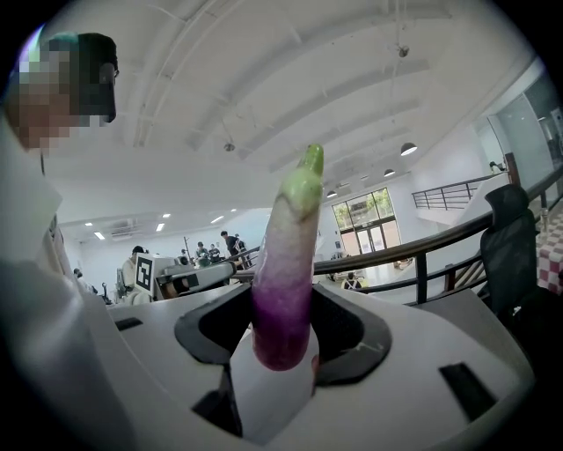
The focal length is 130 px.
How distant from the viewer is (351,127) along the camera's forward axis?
341.1 cm

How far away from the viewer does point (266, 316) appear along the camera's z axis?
0.087m

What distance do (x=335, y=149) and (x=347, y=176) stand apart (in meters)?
2.150

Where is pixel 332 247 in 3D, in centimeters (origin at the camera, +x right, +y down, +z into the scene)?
(276.8, 160.2, 725.5)

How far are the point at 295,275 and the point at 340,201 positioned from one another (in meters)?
7.854

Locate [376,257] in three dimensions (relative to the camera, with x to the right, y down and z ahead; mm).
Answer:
(523, 217, 641)

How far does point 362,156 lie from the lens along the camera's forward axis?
16.804 feet

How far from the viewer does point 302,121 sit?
296.2cm

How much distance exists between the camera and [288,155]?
4431mm

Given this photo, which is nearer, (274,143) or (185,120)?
(185,120)

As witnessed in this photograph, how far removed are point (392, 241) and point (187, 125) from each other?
31.522ft

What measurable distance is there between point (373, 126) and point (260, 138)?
3.640 metres

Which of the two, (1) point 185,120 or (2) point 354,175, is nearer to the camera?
(1) point 185,120

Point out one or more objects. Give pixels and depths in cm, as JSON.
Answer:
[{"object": "eggplant", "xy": [285, 273], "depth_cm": 8.9}]

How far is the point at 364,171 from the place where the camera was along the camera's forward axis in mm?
5965

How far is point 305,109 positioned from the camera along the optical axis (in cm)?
259.5

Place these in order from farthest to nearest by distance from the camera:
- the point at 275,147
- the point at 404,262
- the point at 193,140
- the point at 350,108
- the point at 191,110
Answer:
the point at 404,262, the point at 275,147, the point at 350,108, the point at 193,140, the point at 191,110

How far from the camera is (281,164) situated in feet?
15.335
